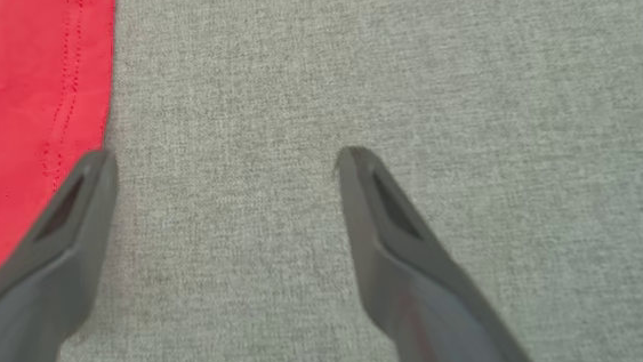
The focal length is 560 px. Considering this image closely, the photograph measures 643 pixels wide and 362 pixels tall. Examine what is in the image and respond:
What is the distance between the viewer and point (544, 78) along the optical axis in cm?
16.8

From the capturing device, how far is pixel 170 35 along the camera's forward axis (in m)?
0.181

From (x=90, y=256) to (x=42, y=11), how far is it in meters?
0.135

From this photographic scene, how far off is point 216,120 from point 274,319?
2.36 inches

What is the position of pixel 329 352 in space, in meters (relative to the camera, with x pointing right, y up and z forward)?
(0.001, -0.044, 0.153)

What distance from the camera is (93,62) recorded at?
17.7cm

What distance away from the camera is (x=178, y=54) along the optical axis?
0.586 feet

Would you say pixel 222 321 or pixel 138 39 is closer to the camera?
pixel 222 321

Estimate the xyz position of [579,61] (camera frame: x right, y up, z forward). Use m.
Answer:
(0.070, 0.034, 0.170)

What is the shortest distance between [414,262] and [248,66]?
0.107 metres

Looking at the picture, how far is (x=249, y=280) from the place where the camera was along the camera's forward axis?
0.158m

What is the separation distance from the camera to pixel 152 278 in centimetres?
16.0

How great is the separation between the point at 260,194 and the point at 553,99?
83mm

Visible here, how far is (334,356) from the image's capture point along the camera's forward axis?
6.02 inches

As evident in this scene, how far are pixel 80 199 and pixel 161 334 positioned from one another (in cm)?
8.2

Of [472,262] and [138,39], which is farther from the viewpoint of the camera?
[138,39]

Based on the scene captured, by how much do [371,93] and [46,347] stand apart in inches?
4.76

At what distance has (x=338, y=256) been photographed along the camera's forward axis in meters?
0.158

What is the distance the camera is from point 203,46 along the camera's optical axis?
179mm

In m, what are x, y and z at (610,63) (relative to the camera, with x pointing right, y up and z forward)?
(0.078, 0.033, 0.169)
